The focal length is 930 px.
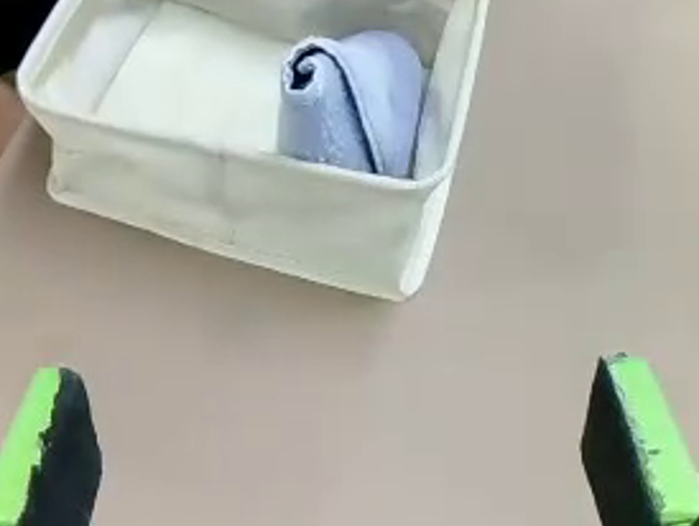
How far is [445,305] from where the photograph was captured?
2.127 feet

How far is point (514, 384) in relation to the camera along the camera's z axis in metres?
0.628

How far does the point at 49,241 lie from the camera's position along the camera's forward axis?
2.076 ft

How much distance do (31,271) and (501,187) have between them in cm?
35.2

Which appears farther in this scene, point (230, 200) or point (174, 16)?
point (174, 16)

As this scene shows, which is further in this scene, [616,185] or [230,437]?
[616,185]

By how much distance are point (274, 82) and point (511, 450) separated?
0.333 metres

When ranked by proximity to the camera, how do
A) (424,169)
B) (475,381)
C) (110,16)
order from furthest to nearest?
(110,16) → (475,381) → (424,169)

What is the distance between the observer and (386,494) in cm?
58.3

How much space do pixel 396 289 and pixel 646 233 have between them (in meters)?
0.212

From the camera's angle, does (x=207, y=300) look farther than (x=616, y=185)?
No

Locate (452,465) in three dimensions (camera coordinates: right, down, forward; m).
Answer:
(0.068, 0.134, 0.596)

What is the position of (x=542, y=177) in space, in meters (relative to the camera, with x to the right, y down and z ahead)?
(0.150, -0.064, 0.707)

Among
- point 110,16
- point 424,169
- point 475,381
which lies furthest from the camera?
point 110,16

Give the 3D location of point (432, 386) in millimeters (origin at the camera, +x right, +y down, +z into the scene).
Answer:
(56, 84, 621)

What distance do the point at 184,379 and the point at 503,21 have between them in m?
0.415

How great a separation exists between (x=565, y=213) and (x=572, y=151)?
0.194 feet

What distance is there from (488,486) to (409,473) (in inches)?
2.08

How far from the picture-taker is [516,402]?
0.622 meters

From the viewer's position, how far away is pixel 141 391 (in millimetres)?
594

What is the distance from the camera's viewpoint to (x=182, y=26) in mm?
728

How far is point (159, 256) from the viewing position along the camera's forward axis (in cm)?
63.9

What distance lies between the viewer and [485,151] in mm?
713
